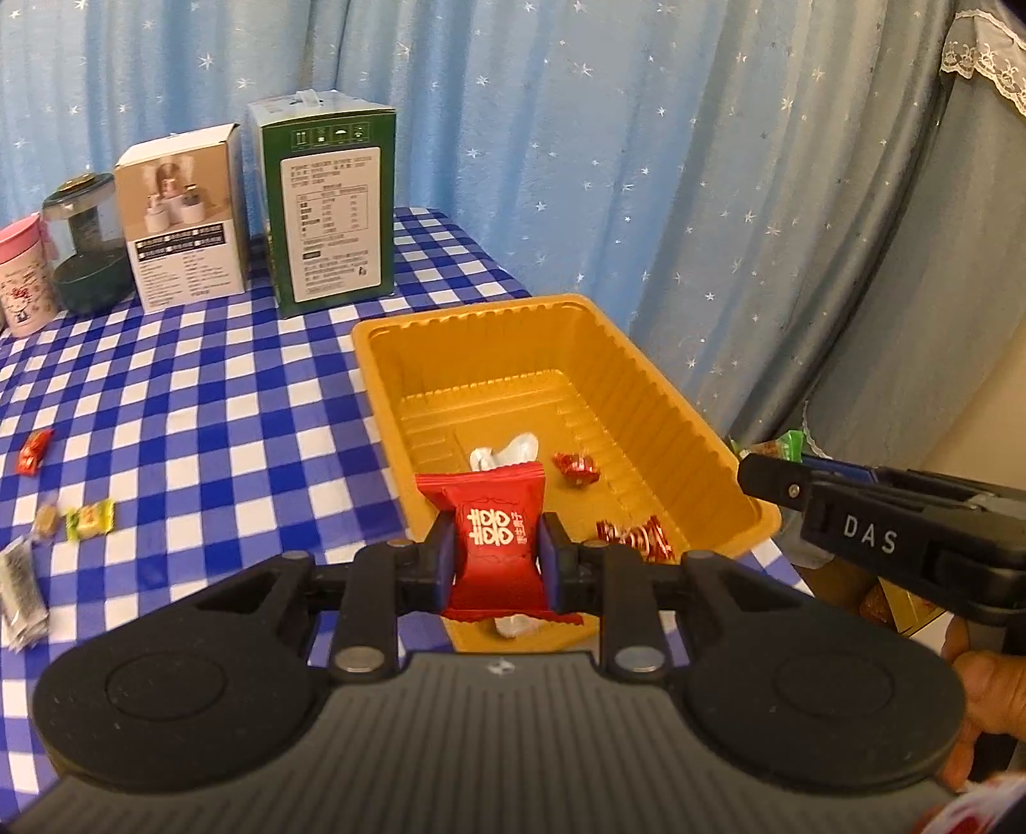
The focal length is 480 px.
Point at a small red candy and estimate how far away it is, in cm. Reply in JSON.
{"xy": [577, 466], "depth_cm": 33.2}
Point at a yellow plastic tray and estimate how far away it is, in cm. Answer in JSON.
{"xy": [487, 334], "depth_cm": 39.4}
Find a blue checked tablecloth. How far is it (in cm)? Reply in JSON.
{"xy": [212, 410], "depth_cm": 34.7}
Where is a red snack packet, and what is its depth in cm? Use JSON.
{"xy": [497, 546], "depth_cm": 13.8}
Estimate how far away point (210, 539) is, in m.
0.268
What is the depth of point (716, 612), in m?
0.069
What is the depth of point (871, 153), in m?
0.691
